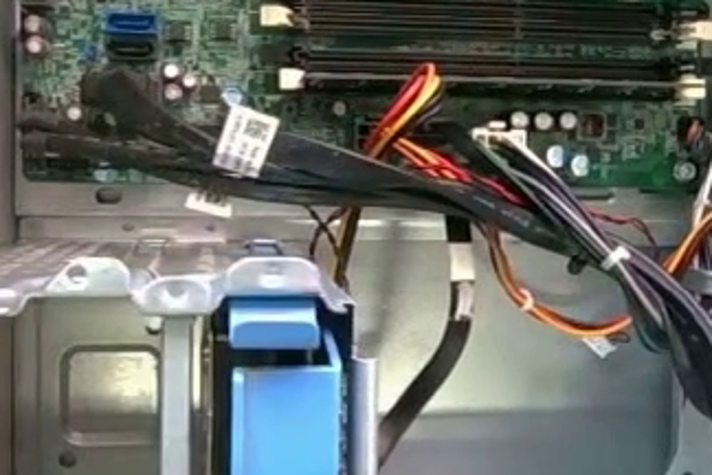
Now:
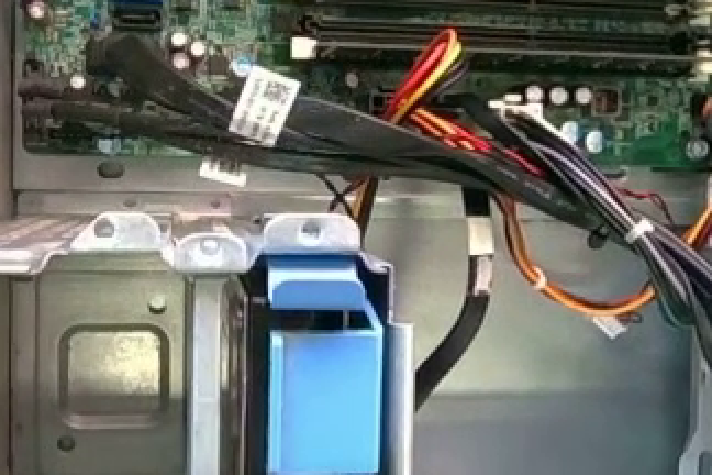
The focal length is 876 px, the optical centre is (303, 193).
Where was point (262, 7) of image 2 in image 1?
[253, 38]
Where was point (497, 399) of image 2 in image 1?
[492, 415]
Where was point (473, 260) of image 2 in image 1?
[454, 286]
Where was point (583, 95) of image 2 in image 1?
[568, 120]
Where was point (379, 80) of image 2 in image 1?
[366, 107]
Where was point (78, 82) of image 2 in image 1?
[74, 113]
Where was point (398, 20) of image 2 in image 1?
[386, 49]
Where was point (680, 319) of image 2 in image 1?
[657, 344]
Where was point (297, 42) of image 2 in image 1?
[285, 74]
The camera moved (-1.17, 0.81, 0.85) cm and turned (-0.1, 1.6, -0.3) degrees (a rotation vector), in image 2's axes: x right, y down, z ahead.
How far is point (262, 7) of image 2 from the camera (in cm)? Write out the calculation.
Same point in image 1: (253, 38)
Lens distortion: small
Without the rotation = (253, 38) rotated by (0.1, -1.6, 0.3) degrees = (229, 36)
Parallax in x = 229 − 262 = -33 px
Pixels from centre = 229 − 303 = -74 px
Depth = (focal length × move right − pixels from centre × move ahead) ÷ parallax = (876 × (-1.17) − (-74) × 0.85) ÷ (-33) = (-1024.92 − (-62.9)) ÷ (-33) = -962.02 ÷ (-33) = 29.2 cm
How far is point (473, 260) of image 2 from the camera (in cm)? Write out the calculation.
Same point in image 1: (454, 286)
Lens distortion: small
Without the rotation = (454, 286) rotated by (0.1, -1.6, 0.3) degrees = (428, 285)
Parallax in x = 428 − 473 = -45 px
Pixels from centre = 428 − 303 = 125 px
Depth = (focal length × move right − pixels from centre × move ahead) ÷ parallax = (876 × (-1.17) − 125 × 0.85) ÷ (-45) = (-1024.92 − 106.25) ÷ (-45) = -1131.17 ÷ (-45) = 25.1 cm
